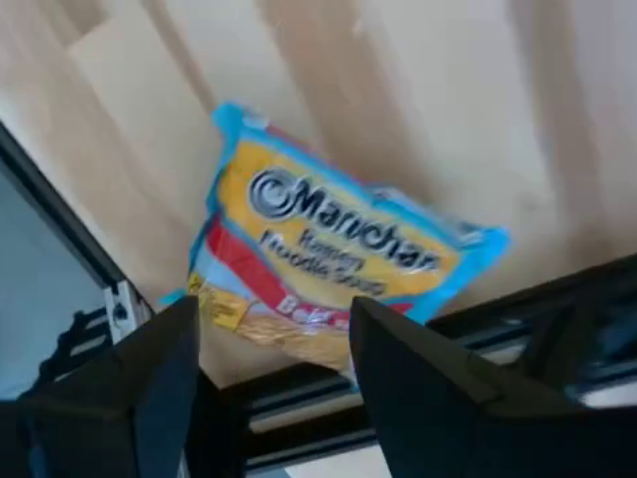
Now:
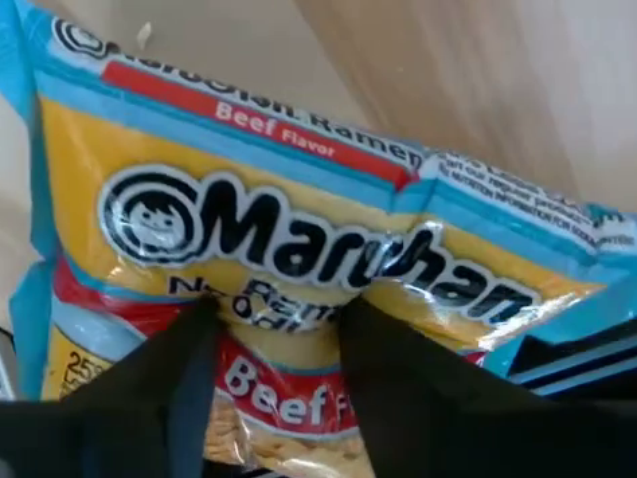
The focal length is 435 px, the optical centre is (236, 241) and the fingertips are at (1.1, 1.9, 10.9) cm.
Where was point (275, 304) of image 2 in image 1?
[311, 246]
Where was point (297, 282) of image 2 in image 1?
[325, 231]
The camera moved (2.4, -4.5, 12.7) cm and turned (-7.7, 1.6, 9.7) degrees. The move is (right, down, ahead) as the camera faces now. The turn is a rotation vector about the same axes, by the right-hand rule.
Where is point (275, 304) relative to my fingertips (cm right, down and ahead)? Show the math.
In image 1: (311, 246)
Lens distortion: small
Without the rotation = (311, 246) rotated by (7.7, -1.6, -9.7) degrees = (294, 176)
Shift in y = 176 - 304 = -128 px
Pixels from centre = 176 - 241 = -65 px
Depth = (focal length * move down - pixels from centre * move ahead) / shift = (435 * (-4.5) - (-65) * 12.7) / (-128) = (-1957.5 - (-825.5)) / (-128) = -1132 / (-128) = 8.8 cm
Right of the camera = (x - centre x) * depth / focal length = (275 - 236) * 8.8 / 435 = 0.8 cm
Down from the camera = (y - centre y) * depth / focal length = (304 - 241) * 8.8 / 435 = 1.3 cm
From the fingertips = (right, down, depth) - fingertips = (0.8, 1.3, 8.8) - (1.1, 1.9, 10.9) = (-0.3, -0.6, -2.1) cm
If I closed now, would that point be between the fingertips? maybe
